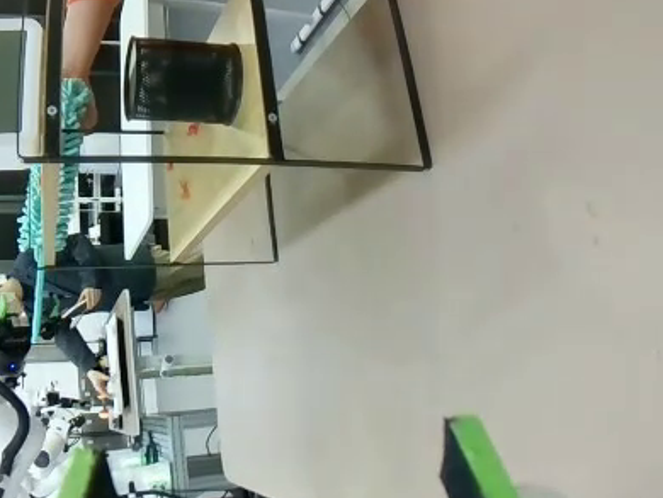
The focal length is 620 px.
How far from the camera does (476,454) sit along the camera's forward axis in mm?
118

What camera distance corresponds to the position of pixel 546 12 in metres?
0.42

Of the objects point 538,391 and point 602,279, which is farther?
point 538,391

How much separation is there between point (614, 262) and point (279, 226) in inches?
22.78

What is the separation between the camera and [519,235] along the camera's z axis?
0.46 meters

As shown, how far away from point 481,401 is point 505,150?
210mm

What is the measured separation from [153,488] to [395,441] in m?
1.94

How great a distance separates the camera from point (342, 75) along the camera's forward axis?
705 mm

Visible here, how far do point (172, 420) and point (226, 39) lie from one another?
2061 mm

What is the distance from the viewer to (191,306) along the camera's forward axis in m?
3.85

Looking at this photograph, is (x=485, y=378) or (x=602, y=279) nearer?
(x=602, y=279)

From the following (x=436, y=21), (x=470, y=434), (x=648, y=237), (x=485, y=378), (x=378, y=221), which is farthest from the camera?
(x=378, y=221)

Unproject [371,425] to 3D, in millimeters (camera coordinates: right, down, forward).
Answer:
(47, 197, 663)

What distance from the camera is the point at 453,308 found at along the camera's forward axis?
53.7 centimetres

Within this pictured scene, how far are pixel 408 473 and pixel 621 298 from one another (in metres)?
0.32

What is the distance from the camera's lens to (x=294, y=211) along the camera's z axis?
2.782 ft

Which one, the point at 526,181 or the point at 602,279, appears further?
the point at 526,181

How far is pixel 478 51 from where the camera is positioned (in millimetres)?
489

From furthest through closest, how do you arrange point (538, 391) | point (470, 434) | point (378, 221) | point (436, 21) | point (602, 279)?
point (378, 221), point (436, 21), point (538, 391), point (602, 279), point (470, 434)

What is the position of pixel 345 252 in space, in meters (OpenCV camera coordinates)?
(0.017, 0.004, 0.717)

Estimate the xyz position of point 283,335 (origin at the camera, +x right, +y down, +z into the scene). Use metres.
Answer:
(-0.070, 0.128, 0.893)

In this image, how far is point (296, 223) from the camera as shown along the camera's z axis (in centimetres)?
84.1

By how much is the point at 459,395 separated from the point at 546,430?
0.11 m
